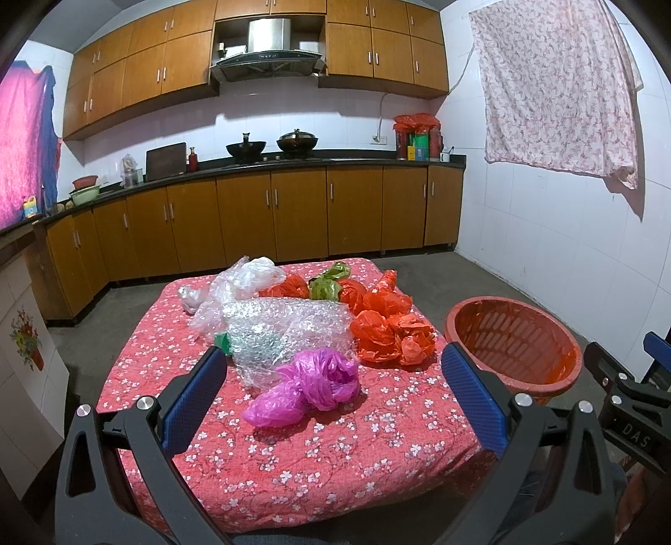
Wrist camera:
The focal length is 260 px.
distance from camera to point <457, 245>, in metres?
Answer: The depth is 2.136 metres.
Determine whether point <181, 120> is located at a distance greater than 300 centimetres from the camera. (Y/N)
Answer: N
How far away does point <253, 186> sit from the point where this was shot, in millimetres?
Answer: Approximately 1616 millimetres.
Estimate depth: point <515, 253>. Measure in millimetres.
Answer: Its depth is about 1471 millimetres.
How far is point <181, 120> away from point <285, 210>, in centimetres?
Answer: I get 138.9 centimetres.
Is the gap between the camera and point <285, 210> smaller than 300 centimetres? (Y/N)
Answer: Y
